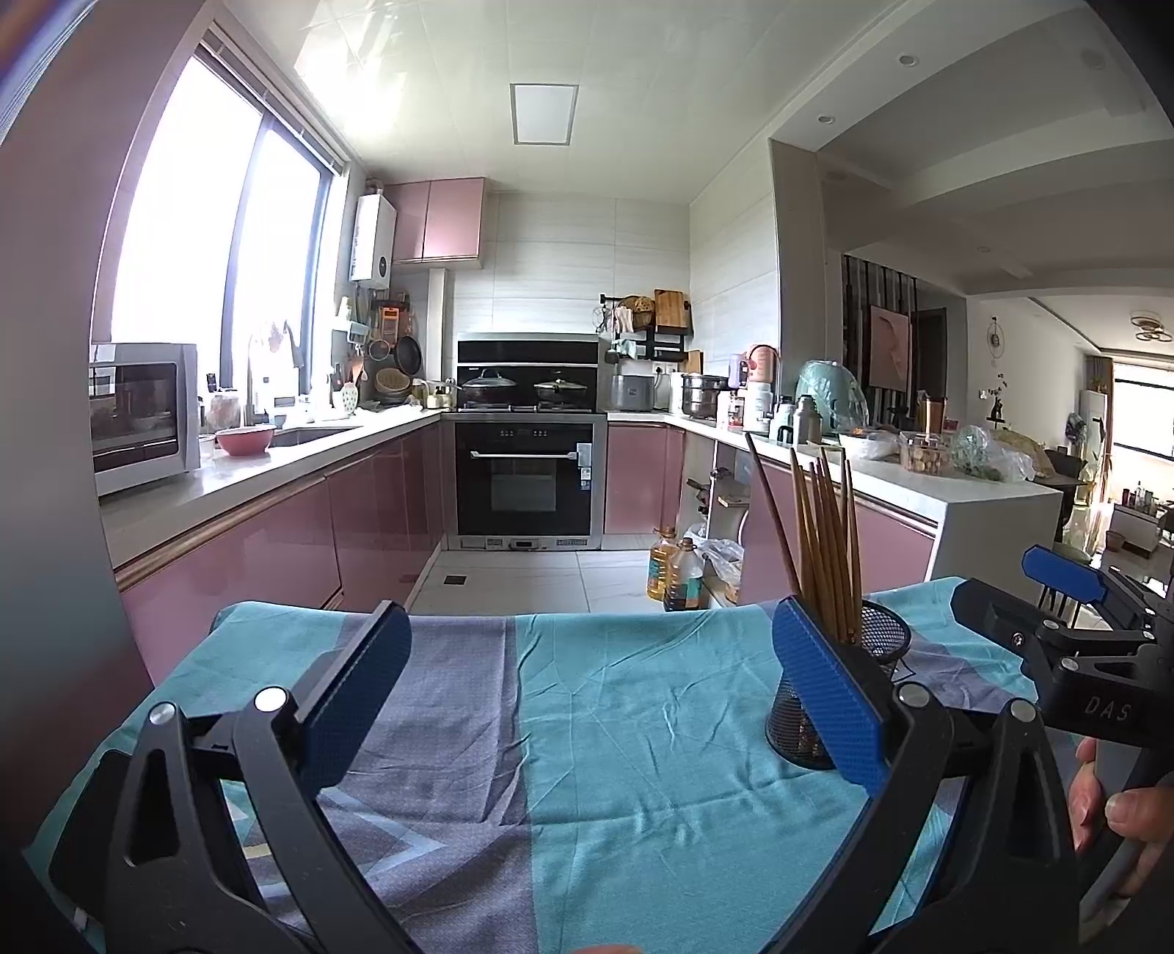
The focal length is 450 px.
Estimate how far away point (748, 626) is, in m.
0.403
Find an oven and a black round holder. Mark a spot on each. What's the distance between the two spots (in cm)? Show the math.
Oven: pixel (527, 472), depth ≈ 238.9 cm
Black round holder: pixel (792, 737), depth ≈ 24.1 cm
Difference in the image plane ≈ 50.5 cm
Depth difference = 238.9 - 24.1 = 214.8 cm
Distance = sqrt(difference in the image plane^2 + depth difference^2) = sqrt(50.5^2 + 214.8^2) = 220.7 cm
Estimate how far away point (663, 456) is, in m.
2.456
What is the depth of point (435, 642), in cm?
36.0
